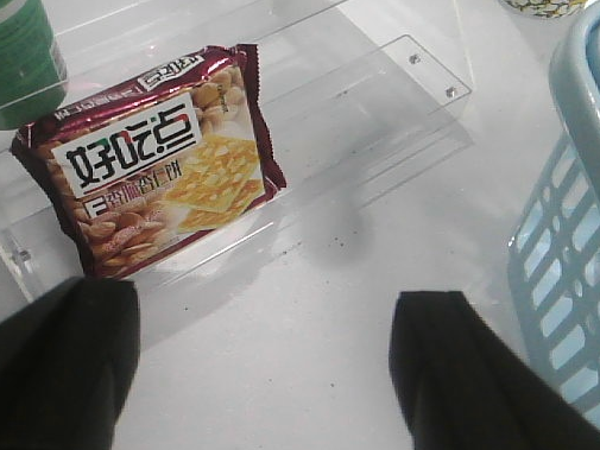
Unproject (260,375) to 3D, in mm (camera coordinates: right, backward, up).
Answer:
(-25, -371, -94)

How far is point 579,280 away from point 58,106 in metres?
0.291

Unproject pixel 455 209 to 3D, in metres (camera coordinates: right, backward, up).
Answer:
(0.116, -0.441, 0.012)

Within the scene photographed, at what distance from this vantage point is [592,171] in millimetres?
244

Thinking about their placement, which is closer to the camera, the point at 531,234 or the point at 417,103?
the point at 531,234

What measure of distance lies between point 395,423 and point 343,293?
8.6 centimetres

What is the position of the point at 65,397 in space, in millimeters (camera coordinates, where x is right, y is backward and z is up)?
(-33, -82, -24)

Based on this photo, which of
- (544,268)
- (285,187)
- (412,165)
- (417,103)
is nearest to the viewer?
(544,268)

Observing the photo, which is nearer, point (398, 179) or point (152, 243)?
point (152, 243)

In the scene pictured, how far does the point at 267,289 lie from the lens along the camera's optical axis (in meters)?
0.400

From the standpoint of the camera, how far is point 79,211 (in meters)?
0.327

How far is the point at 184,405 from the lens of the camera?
0.359 meters

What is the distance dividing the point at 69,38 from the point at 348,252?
0.314 meters

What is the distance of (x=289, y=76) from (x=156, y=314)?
0.783 ft

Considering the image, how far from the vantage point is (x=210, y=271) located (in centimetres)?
40.5

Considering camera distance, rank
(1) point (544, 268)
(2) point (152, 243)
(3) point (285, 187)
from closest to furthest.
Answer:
(1) point (544, 268)
(2) point (152, 243)
(3) point (285, 187)

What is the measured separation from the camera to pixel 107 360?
0.092 metres

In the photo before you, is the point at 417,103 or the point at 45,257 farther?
the point at 417,103

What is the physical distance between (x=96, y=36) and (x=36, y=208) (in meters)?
0.181

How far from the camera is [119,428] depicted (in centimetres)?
35.0

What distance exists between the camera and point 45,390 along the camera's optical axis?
0.271 ft

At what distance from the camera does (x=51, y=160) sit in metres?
0.298

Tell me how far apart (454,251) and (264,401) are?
17.0 cm
